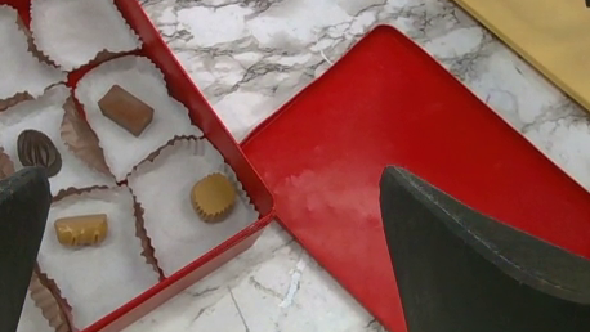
(1) Moving the red lid which way, right or left, would make it more off-centre in the picture?
Solution: right
(2) To shove the red lid toward the middle of the image, which side of it do you press on, left or right?
Solution: right
